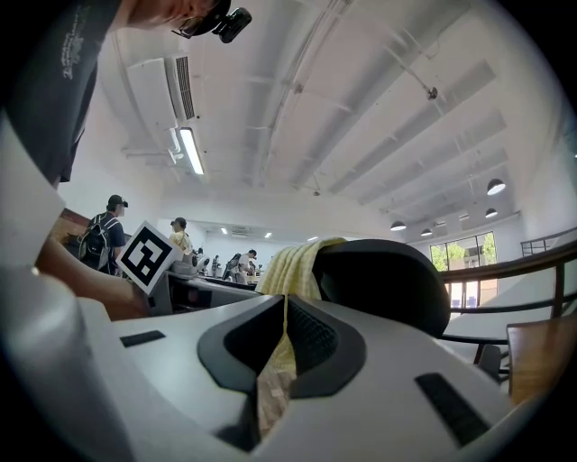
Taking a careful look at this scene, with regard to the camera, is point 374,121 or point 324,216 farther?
point 324,216

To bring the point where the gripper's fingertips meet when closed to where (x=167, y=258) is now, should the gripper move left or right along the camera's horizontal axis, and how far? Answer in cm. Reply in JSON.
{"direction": "left", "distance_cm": 14.3}

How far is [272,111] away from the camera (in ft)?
6.286

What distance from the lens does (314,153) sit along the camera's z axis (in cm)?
309.0

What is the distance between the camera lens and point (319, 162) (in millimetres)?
3200

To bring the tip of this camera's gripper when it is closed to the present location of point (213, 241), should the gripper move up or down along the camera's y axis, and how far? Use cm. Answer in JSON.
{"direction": "down", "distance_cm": 40.8}

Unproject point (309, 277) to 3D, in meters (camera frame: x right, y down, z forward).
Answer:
(0.021, 0.050, 0.135)

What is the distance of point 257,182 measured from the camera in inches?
154.94

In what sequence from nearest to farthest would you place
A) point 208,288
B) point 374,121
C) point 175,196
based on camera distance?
point 208,288, point 374,121, point 175,196

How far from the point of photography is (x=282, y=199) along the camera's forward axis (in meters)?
4.392

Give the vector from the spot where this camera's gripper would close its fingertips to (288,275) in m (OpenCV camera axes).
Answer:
(0.005, -0.001, 0.043)

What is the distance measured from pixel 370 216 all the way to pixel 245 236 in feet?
17.194

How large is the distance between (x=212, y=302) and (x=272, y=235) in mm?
5095

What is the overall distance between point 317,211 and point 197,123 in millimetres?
4152

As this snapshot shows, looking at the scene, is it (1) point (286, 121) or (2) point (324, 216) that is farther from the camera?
(2) point (324, 216)

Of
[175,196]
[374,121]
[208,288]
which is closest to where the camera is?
[208,288]

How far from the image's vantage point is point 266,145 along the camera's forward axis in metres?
2.614

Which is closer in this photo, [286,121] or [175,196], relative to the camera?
[286,121]

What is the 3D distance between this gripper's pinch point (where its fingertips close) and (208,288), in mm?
104

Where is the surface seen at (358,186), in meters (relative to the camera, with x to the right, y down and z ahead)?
(2.390, -1.493, 4.317)

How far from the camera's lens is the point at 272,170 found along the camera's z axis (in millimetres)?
3718

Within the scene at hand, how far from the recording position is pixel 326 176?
13.290ft

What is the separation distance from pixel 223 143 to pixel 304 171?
2271mm

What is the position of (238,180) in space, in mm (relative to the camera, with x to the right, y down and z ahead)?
(-1563, -1514, 3901)

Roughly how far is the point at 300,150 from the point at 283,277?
11.336ft

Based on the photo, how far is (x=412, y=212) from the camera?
4.659m

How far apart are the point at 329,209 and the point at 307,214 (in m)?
0.896
